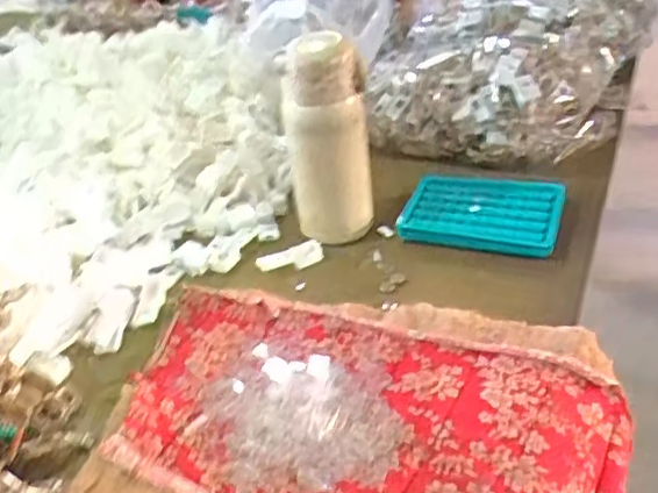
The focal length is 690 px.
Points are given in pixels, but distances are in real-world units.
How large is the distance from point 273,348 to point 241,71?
14.66 inches

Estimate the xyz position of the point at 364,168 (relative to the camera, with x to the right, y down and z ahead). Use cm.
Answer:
(3.1, -6.8, 59.7)

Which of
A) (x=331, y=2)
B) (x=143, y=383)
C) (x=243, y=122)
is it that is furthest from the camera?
(x=331, y=2)

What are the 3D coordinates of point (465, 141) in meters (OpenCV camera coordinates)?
(0.136, -0.104, 0.689)

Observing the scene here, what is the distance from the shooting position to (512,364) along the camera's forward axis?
0.463 meters

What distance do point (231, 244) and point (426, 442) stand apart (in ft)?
0.917

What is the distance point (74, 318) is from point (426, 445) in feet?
0.994

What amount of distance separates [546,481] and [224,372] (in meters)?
0.226

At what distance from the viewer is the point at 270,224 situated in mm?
643

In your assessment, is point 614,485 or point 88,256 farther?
point 88,256

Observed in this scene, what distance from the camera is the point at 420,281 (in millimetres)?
566

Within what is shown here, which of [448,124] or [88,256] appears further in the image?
[448,124]

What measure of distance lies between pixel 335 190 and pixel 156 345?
0.636 feet

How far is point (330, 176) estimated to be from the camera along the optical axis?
1.903ft

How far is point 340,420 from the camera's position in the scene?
44.0cm

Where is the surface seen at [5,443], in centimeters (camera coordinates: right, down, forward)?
(-21.1, 12.9, 45.3)

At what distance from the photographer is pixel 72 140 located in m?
0.704

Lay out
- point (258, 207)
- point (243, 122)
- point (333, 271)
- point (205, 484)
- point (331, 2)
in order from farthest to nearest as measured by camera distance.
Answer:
point (331, 2) > point (243, 122) > point (258, 207) > point (333, 271) > point (205, 484)

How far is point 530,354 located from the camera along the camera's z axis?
467mm

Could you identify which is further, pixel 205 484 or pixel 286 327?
pixel 286 327

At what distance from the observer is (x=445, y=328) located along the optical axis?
49.2cm

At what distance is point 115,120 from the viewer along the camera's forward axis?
2.328 feet

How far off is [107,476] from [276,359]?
0.445 ft
